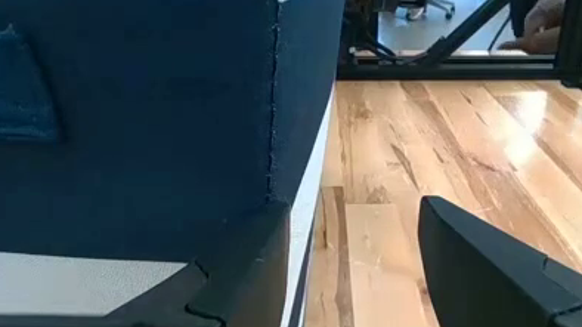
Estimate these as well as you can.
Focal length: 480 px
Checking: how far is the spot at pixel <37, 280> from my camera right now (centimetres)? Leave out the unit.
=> 12.0
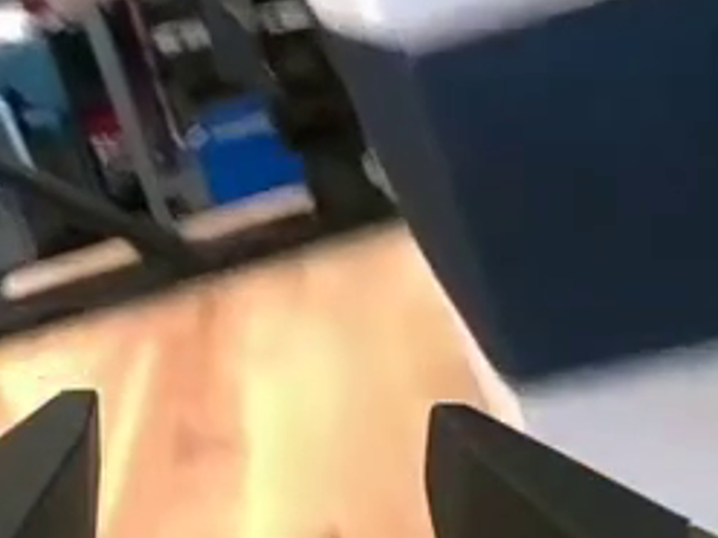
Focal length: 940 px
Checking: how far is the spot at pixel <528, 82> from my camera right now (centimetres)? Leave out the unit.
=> 14.7
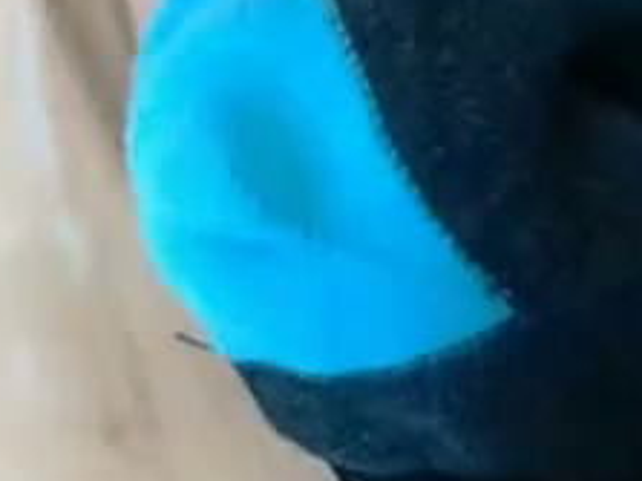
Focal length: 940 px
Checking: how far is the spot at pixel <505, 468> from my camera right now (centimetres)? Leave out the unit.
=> 6.8
